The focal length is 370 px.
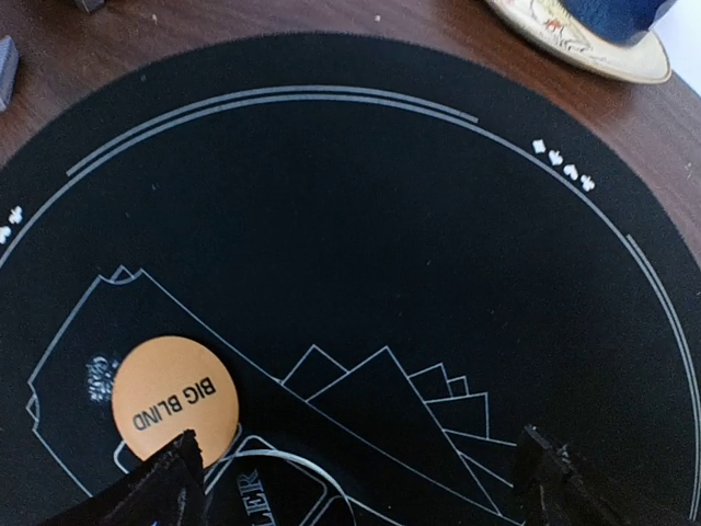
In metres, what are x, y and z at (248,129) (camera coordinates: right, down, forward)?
(-0.048, -0.058, 0.153)

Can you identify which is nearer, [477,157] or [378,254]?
[378,254]

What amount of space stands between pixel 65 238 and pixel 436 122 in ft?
0.583

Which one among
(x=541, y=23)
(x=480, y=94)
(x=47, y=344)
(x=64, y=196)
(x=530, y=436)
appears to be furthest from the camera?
(x=541, y=23)

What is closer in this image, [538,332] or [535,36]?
[538,332]

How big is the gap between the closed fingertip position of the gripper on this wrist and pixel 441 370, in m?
0.049

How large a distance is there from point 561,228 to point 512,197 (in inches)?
1.12

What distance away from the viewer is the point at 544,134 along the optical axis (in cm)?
17.3

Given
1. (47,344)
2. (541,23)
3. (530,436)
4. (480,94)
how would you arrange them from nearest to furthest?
(530,436) < (47,344) < (480,94) < (541,23)

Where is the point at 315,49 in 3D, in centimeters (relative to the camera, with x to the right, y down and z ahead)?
(-2.1, -11.1, 17.4)

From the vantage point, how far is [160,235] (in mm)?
133

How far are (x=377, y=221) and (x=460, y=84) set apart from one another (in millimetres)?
96

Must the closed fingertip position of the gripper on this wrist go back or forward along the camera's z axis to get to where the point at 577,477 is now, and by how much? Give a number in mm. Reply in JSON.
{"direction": "back", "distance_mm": 31}

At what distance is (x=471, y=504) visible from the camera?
113mm

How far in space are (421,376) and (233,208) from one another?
0.312ft

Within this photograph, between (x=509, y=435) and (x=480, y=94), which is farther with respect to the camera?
(x=480, y=94)

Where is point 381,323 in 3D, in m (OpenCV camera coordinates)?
(0.009, 0.023, 0.132)

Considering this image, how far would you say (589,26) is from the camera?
8.01 inches

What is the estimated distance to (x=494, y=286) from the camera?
141mm

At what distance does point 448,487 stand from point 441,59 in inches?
8.06

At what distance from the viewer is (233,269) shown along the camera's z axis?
133mm

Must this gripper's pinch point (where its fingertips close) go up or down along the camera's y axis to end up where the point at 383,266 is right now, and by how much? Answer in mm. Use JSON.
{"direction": "up", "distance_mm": 52}

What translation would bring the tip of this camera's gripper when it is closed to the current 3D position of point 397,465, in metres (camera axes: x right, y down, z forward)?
(0.013, 0.017, 0.024)

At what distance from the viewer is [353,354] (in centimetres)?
12.7

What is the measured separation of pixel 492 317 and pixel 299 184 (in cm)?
9.3

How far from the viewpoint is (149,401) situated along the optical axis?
110 mm

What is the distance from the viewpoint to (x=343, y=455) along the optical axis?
116 millimetres
